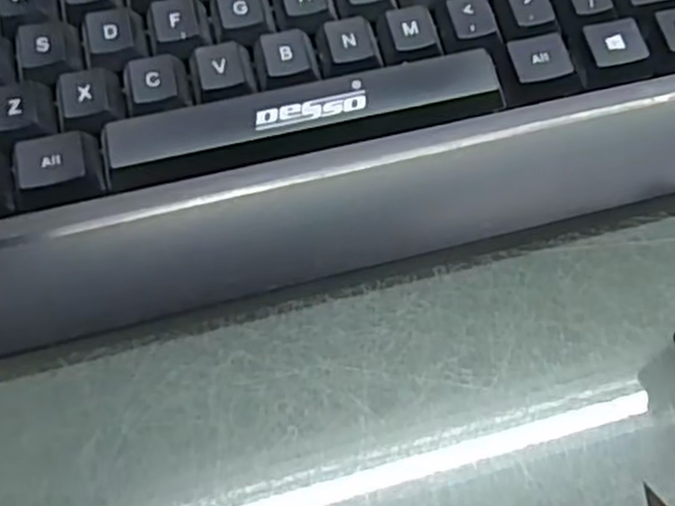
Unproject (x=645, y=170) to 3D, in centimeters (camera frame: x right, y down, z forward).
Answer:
(9.5, -2.5, 22.1)

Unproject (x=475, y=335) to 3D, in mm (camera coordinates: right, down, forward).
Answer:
(41, 23, 214)

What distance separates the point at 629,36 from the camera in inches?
8.71

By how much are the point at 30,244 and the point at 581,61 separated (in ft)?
0.54

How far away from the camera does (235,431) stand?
207 mm

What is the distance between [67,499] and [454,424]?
0.10 metres

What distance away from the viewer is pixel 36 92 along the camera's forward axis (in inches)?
8.78

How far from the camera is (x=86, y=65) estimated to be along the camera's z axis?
225 mm

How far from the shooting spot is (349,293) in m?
0.22

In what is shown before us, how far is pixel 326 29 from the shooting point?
22.5 cm

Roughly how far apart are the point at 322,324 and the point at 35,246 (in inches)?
3.16

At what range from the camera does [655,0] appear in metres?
0.23

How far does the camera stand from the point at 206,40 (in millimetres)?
226

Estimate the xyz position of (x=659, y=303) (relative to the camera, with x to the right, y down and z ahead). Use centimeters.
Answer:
(9.6, 1.5, 21.4)

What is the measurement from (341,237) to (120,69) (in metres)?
0.08

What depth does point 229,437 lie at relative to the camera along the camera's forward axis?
206 mm

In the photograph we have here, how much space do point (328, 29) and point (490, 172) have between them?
64 mm

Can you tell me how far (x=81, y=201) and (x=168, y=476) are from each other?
0.08 m
